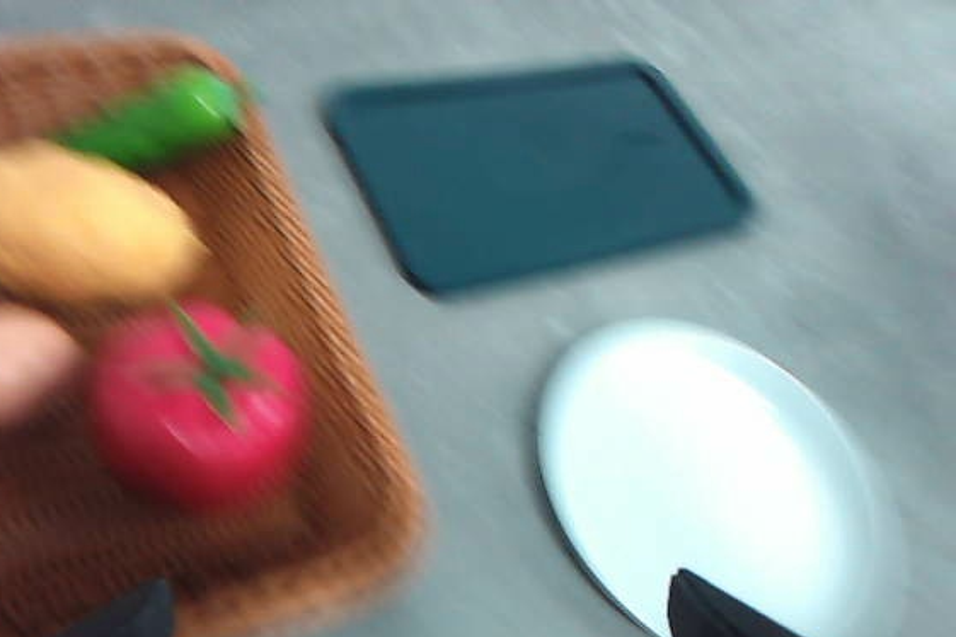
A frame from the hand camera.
Input: Which ways, and how much each, should the gripper shift so its fingertips land on the green pepper located at (147, 120) (mm)?
Output: 130 left; 71 up; 282 forward
Input: Which way should the end effector shift to line up with the orange round fruit located at (75, 223), left or right?
Output: left
Input: The orange round fruit located at (75, 223) — how far ahead of the fingertips along the approach axis (mm)? Digits only.
Output: 222
Input: How much up or down, in end-effector terms, separates the jaws' aim from the orange round fruit located at (75, 223) (mm)?
Output: 31 up
